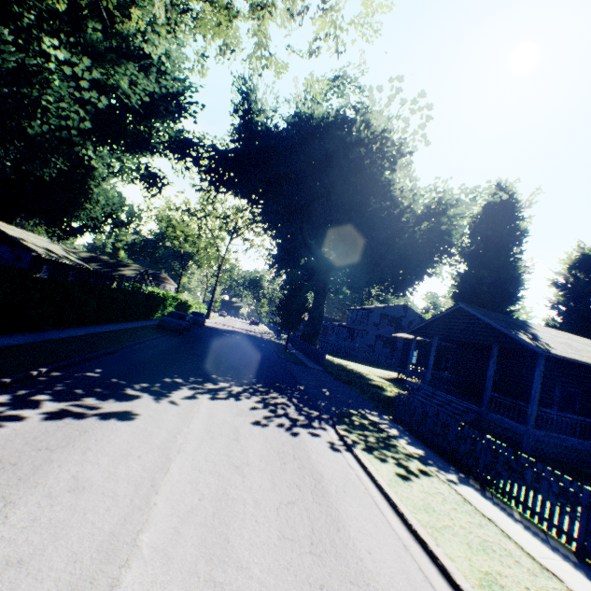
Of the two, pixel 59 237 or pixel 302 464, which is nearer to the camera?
pixel 302 464

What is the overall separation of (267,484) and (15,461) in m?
4.03

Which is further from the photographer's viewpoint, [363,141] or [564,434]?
[363,141]

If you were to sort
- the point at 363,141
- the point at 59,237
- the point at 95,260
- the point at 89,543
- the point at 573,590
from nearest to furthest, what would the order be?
the point at 89,543 < the point at 573,590 < the point at 363,141 < the point at 95,260 < the point at 59,237

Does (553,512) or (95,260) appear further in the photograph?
(95,260)

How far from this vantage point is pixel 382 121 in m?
30.5

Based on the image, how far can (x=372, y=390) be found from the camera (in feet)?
64.4

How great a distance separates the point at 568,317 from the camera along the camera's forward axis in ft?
91.9

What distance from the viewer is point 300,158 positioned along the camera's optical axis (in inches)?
1225

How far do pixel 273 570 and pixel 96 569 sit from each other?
1.99 metres

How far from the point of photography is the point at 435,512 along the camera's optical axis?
595 cm

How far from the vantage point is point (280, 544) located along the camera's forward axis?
4.21m

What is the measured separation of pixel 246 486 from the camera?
17.7ft

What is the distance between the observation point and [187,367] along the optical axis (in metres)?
13.4

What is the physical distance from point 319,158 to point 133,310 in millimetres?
21268

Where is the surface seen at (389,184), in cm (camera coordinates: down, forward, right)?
(-1144, 3069, 972)

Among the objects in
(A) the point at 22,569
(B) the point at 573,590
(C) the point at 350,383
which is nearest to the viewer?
(A) the point at 22,569

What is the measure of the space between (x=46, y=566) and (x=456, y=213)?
29.3m

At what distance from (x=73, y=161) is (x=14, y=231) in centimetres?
1502

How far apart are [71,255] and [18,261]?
911 cm

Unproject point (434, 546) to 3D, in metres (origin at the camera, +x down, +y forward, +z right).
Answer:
(4.07, 4.85, 2.26)

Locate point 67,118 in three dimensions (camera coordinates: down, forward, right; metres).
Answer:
(-8.91, 15.00, -11.42)

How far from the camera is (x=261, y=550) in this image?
402 centimetres
